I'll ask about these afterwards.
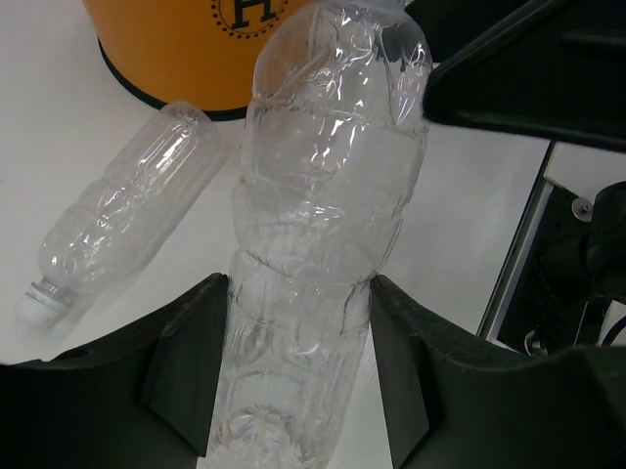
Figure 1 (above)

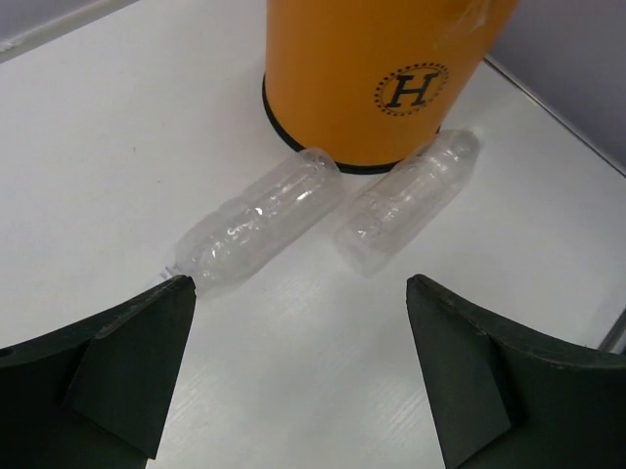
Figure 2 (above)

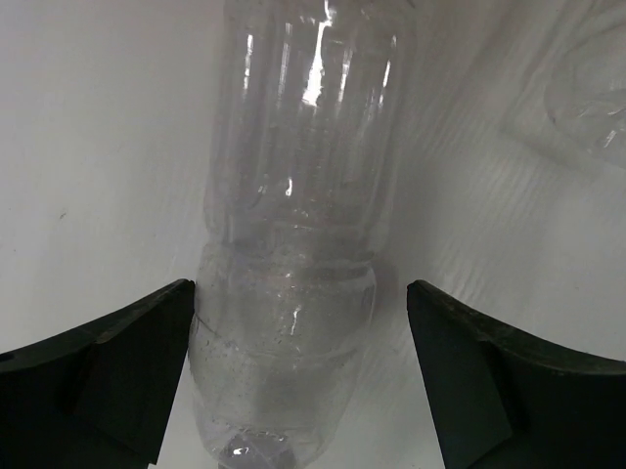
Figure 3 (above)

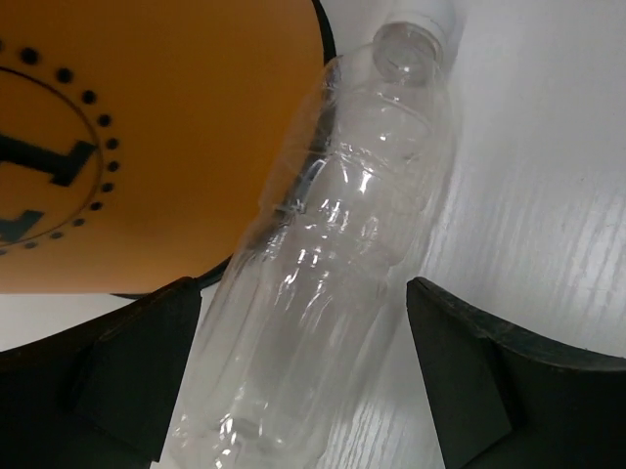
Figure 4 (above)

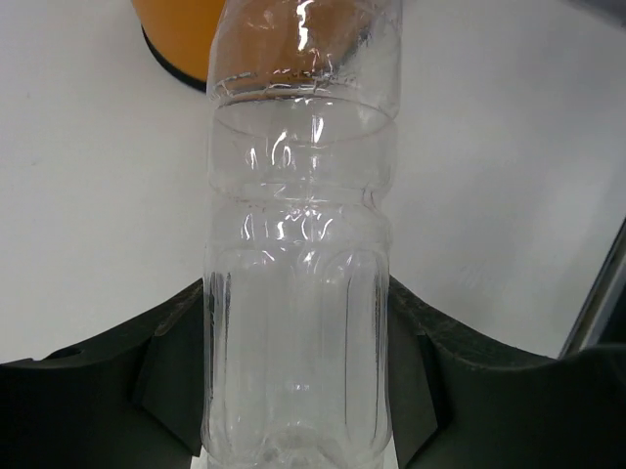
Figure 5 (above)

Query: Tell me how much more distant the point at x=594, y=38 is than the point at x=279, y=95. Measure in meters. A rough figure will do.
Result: 0.21 m
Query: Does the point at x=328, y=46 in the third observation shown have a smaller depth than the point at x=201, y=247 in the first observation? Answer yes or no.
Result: Yes
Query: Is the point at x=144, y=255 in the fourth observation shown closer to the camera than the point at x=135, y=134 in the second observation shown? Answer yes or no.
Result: Yes
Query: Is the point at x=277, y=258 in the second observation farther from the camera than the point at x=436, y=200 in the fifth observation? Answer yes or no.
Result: Yes
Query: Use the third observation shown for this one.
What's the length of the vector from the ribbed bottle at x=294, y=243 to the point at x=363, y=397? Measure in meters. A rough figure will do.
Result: 0.08 m
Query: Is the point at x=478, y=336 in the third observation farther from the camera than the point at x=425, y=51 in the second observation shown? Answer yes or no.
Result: No
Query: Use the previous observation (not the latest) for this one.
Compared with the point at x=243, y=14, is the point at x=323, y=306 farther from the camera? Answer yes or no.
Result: Yes
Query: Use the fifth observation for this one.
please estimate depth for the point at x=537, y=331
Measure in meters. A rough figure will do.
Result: 0.30 m
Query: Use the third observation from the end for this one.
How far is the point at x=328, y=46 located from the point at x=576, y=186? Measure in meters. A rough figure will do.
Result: 0.11 m
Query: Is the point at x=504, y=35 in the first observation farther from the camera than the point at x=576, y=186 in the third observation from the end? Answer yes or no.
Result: No
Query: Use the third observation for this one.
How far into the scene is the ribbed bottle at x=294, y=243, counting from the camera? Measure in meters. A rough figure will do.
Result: 0.16 m
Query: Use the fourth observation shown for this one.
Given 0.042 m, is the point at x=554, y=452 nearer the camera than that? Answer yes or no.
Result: No
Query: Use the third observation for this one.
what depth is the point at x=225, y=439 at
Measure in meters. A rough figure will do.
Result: 0.17 m
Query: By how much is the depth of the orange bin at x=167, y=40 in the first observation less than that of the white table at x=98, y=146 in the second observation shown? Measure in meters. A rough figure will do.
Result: 0.11 m
